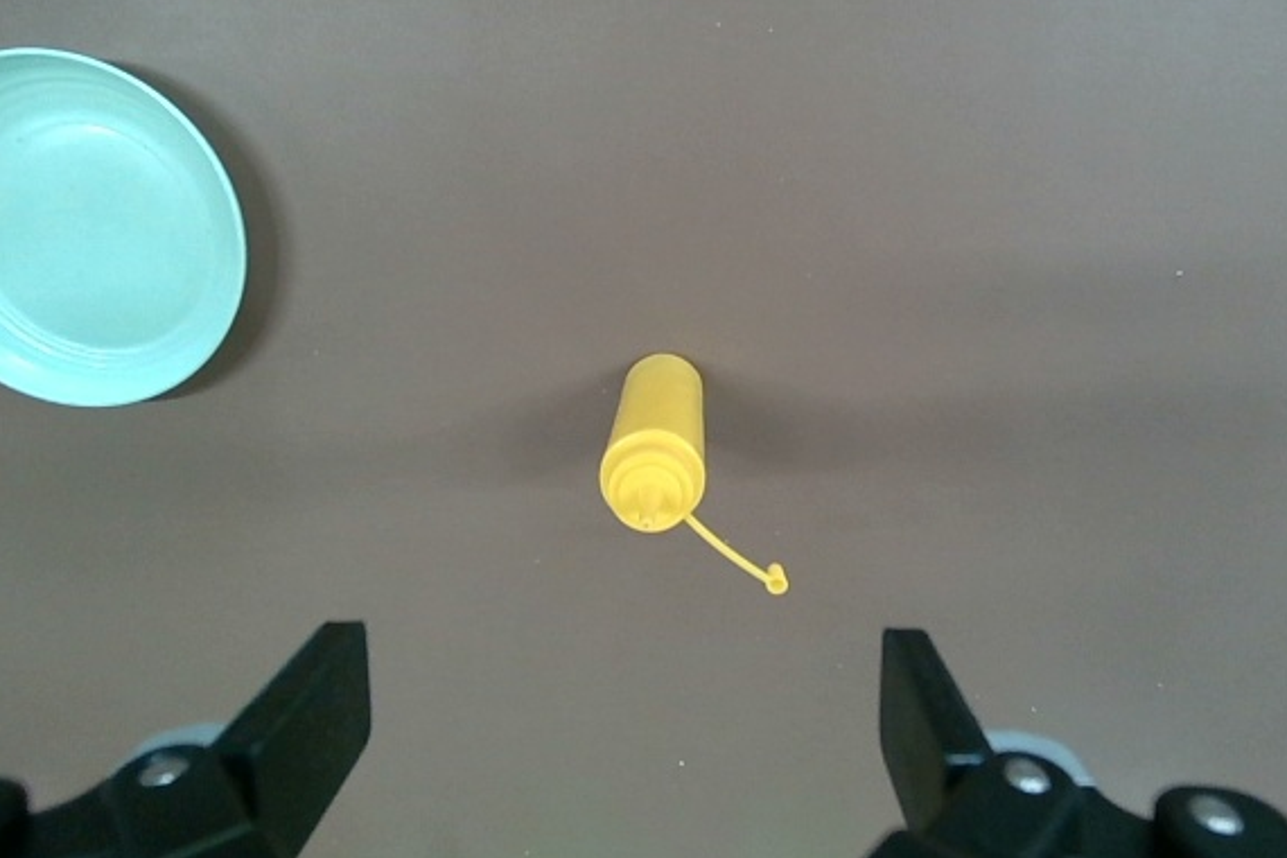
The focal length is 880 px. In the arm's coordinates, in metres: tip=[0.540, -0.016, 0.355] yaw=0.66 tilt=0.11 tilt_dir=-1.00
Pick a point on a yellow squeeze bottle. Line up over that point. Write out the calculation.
Yellow squeeze bottle: pixel (651, 470)
Where the gripper would land: (670, 296)
Error right in the image: about -0.006 m
Error up in the image: about -0.049 m
Image right, in the arm's axes = (cos(yaw), sin(yaw)) = (cos(0.66), sin(0.66)) = (0.790, 0.613)
Image up, in the arm's axes = (-sin(yaw), cos(yaw)) = (-0.613, 0.790)
Move = error right * image right + error up * image up = -0.006 * (0.790, 0.613) + (-0.049) * (-0.613, 0.790) = (0.025, -0.042) m
Goal = tip + move = (0.540, -0.016) + (0.025, -0.042) = (0.565, -0.058) m
Length of the move = sqrt(0.025^2 + (-0.042)^2) = 0.049 m
Lined up already (within 0.02 m)? 0.049 >= 0.02, so no
